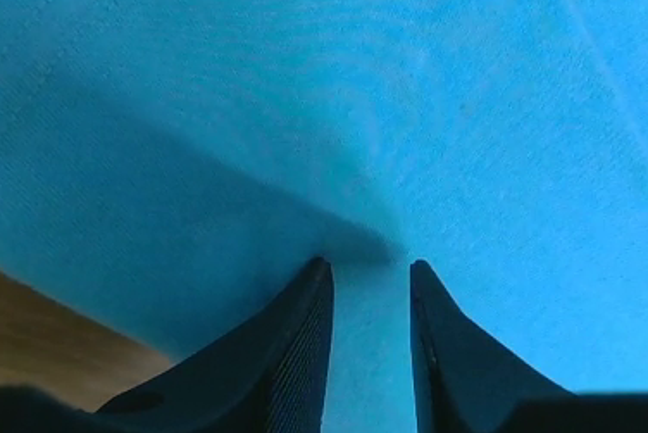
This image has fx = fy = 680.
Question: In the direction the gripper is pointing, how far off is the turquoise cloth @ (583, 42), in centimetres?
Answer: The turquoise cloth @ (583, 42) lies ahead of the gripper tips, along the gripper axis, by 4.8 centimetres.

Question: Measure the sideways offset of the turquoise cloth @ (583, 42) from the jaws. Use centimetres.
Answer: The side offset from the fingertips to the turquoise cloth @ (583, 42) works out to 5.1 centimetres to the right.

